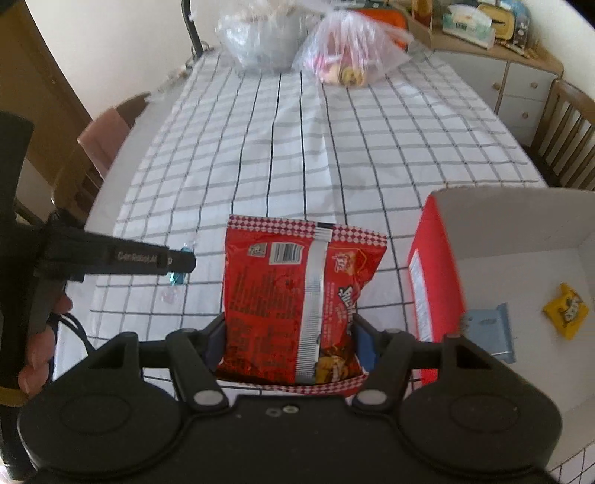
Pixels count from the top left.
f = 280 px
true width of the red snack bag near [296, 278] (cm): 6.4
the red snack bag near [296, 278] observed depth (cm): 13.3
